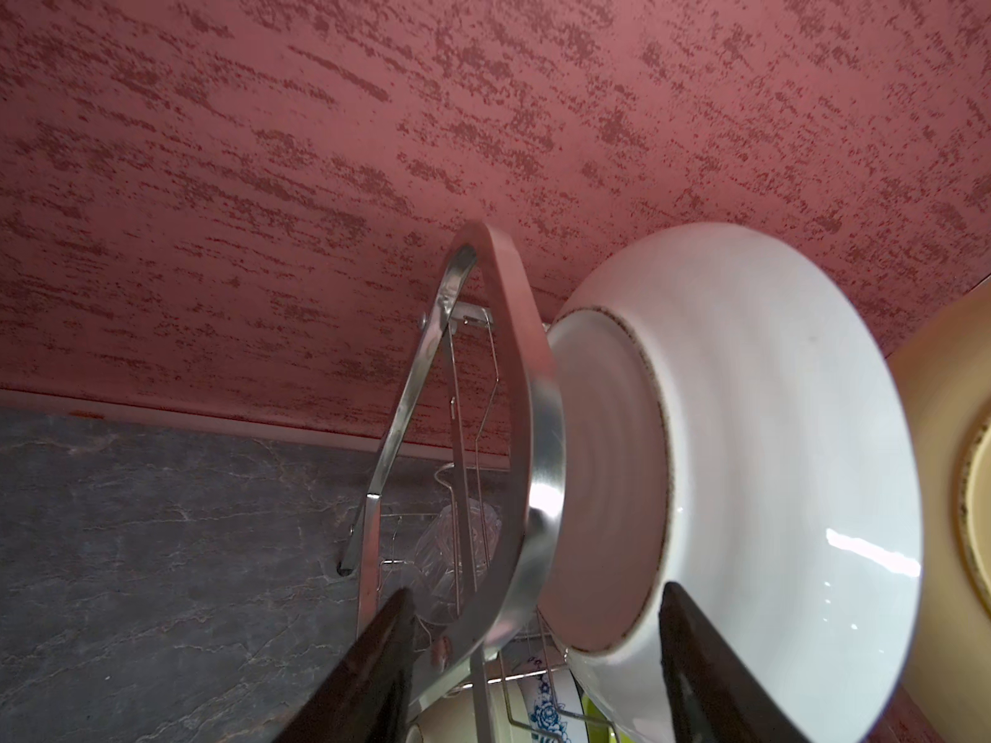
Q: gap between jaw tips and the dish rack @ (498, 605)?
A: around 0.024 m
